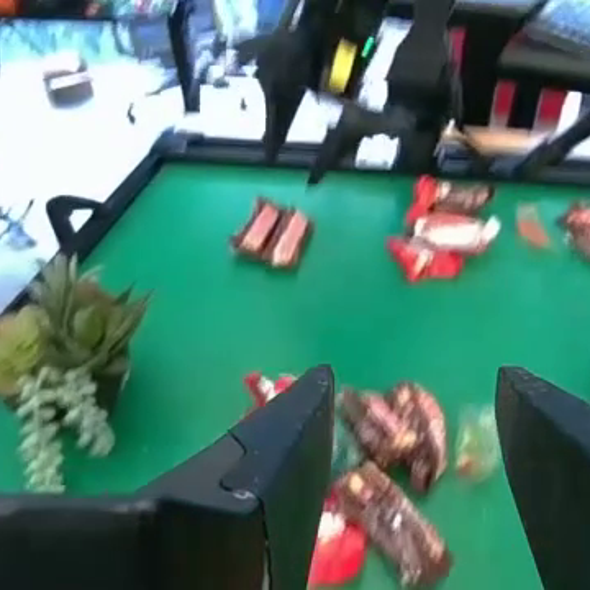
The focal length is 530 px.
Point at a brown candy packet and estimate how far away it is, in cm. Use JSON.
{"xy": [379, 507], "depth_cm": 34.3}
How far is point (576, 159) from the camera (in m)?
0.726
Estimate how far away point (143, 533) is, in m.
0.035
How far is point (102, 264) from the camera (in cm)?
57.4
